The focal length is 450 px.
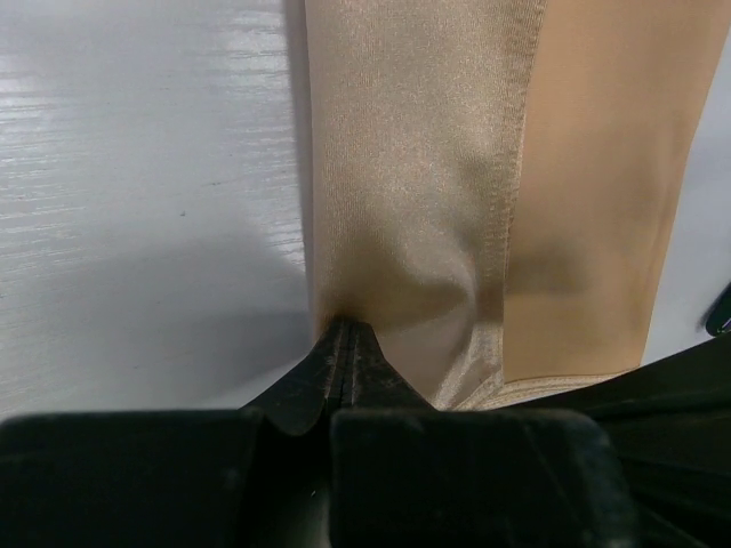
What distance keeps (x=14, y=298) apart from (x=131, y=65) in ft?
0.203

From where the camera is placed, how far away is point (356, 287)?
0.147 metres

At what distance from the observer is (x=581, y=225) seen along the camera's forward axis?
18.8cm

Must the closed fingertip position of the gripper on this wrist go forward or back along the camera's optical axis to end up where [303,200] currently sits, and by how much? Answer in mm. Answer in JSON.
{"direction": "back", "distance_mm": 19}

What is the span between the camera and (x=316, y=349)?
11.3 centimetres

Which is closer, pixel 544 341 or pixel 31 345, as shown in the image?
pixel 31 345

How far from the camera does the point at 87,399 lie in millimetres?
122

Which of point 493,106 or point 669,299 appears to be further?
point 669,299

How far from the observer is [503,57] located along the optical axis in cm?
14.4

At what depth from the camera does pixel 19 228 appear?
4.00 inches

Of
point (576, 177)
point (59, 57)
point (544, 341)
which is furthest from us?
point (544, 341)

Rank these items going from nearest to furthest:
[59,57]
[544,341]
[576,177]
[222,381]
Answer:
[59,57], [222,381], [576,177], [544,341]

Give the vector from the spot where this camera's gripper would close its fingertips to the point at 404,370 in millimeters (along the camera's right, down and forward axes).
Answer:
(20, 18, 21)

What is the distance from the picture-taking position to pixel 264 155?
12.1 cm

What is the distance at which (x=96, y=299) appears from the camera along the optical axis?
11.4 centimetres

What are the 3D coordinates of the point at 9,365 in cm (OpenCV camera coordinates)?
(-9.0, 2.1, 11.1)

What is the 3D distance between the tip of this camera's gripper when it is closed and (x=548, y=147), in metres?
0.100

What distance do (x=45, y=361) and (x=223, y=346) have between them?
45 millimetres

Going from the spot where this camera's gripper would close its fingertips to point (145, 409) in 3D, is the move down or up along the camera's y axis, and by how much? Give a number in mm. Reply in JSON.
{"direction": "down", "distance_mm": 22}

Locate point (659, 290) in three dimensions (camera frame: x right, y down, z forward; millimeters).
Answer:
(157, 5, 240)

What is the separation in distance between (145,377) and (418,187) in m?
0.101

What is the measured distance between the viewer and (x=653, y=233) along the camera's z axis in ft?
0.711

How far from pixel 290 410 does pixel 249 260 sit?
6.3cm

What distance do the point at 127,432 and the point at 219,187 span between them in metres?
0.095

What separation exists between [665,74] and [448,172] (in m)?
0.108

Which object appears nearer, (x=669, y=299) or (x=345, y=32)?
(x=345, y=32)

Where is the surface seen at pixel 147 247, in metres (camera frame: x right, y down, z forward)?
(-0.057, -0.009, 0.115)
